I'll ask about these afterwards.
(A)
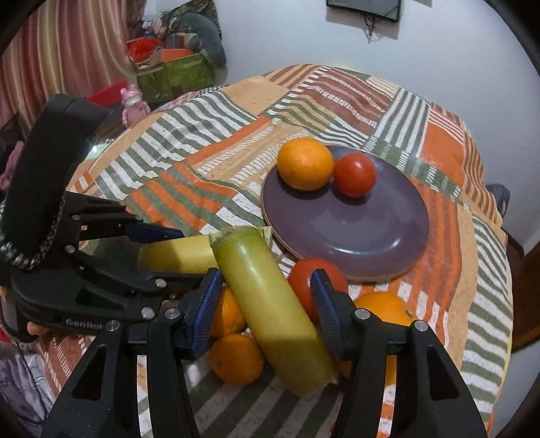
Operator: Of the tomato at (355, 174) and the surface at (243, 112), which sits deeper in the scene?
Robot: The surface at (243, 112)
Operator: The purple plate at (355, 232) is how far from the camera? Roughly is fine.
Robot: 8 inches
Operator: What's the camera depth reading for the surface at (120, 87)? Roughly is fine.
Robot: 25 inches
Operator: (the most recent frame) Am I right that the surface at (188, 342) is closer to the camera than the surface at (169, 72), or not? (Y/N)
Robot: Y
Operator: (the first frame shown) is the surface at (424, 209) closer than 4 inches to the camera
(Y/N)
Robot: N
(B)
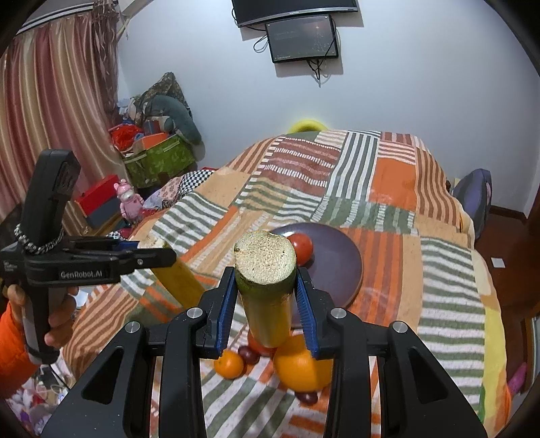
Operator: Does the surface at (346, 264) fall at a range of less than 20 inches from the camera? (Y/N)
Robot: Y
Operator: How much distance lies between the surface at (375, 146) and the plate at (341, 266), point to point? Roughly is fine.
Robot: 17 inches
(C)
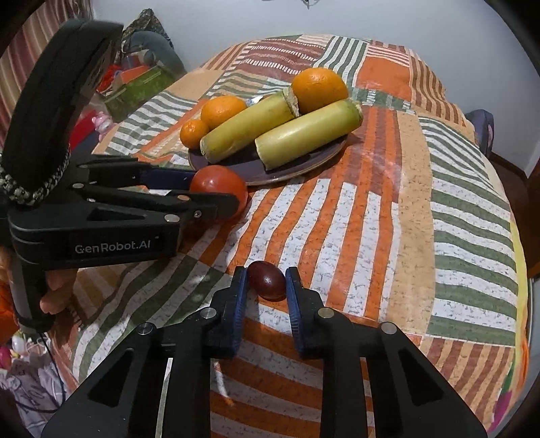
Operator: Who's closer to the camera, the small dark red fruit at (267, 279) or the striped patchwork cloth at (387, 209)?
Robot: The small dark red fruit
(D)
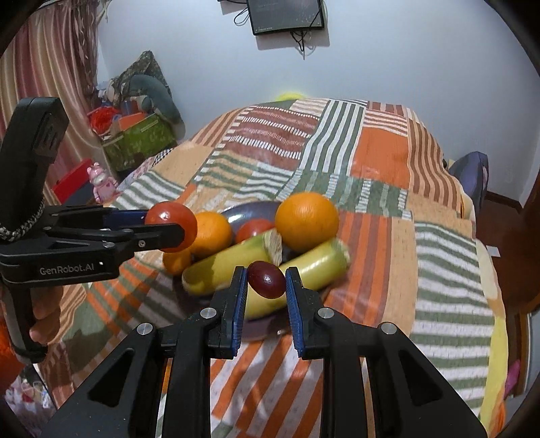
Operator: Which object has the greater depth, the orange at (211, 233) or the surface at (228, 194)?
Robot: The surface at (228, 194)
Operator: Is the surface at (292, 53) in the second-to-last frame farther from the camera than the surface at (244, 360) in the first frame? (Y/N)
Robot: Y
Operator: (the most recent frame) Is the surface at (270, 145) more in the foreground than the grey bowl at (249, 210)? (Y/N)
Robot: N
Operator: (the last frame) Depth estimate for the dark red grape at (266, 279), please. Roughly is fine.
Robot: 5 inches
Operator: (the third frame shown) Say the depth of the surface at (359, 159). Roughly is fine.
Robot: 7 inches
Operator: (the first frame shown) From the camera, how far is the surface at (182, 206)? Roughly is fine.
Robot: 9 inches
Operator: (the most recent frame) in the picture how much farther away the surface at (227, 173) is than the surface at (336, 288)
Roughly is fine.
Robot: 8 inches
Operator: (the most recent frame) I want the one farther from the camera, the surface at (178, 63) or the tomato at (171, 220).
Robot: The surface at (178, 63)
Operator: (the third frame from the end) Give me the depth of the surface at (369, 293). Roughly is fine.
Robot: 10 inches
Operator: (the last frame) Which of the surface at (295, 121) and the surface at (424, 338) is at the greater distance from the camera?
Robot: The surface at (295, 121)
